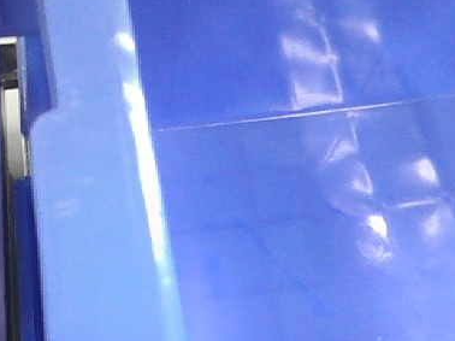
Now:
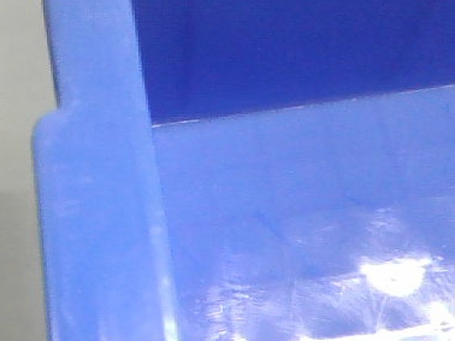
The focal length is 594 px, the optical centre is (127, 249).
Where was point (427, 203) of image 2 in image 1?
[454, 156]
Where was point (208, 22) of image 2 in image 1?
out of view
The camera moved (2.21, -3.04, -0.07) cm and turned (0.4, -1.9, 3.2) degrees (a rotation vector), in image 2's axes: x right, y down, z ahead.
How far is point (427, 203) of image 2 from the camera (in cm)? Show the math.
In image 1: (454, 156)
Lens distortion: small
With the camera's turn undone = (454, 156) rotated by (-0.4, 1.9, -3.2) degrees = (474, 140)
Parallax in y = 140 - 203 = -63 px
Pixels from centre = 140 - 249 = -109 px
Depth = (focal length * move down - pixels from centre * move ahead) / parallax = (594 * (-3.04) - (-109) * (-0.07)) / (-63) = (-1805.76 - 7.63) / (-63) = -1813.39 / (-63) = 28.8 cm
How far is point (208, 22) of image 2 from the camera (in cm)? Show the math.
In image 1: out of view, so can't triangulate
Estimated depth ~ 26.1 cm
